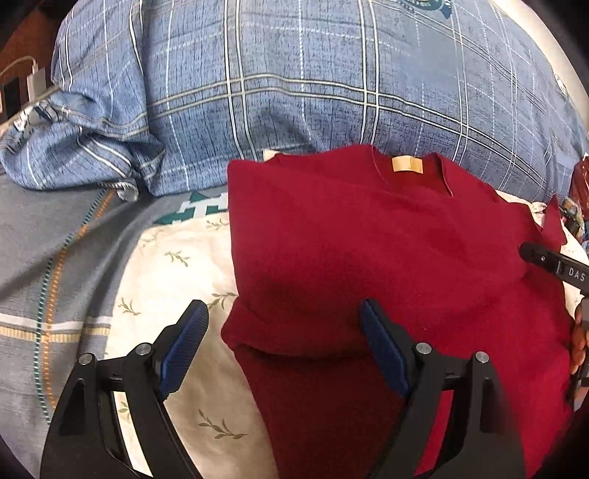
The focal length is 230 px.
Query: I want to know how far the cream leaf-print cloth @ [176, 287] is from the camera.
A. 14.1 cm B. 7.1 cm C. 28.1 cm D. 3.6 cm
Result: A
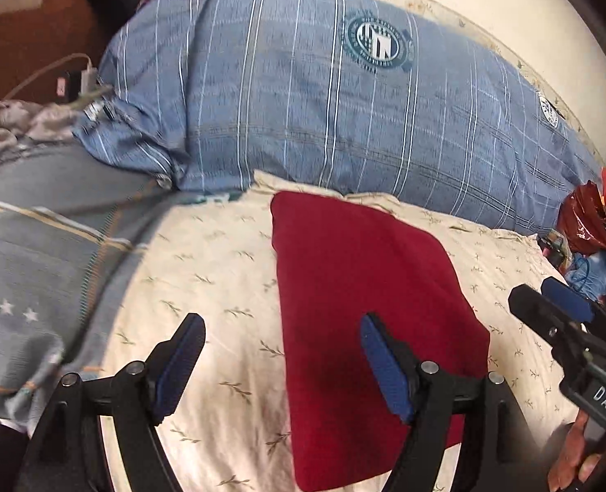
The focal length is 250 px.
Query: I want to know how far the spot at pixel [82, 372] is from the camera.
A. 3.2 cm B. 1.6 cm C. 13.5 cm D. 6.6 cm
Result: C
